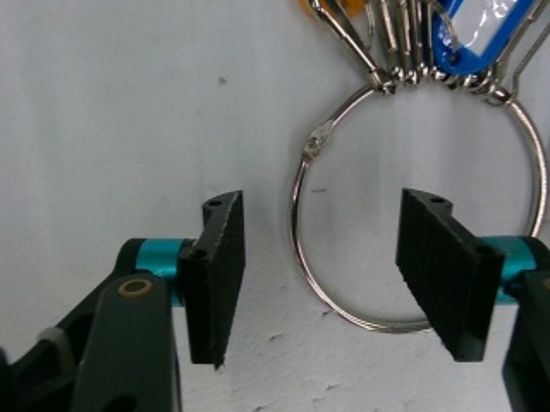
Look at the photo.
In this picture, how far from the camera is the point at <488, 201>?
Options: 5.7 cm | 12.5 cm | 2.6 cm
12.5 cm
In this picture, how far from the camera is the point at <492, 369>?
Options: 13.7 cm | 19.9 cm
13.7 cm
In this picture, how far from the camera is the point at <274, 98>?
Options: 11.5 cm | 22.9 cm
11.5 cm
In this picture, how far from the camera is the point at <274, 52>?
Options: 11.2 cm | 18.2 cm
11.2 cm
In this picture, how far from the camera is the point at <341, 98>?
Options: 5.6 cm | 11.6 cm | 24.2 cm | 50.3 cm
11.6 cm
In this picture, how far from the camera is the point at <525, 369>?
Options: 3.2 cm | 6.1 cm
6.1 cm
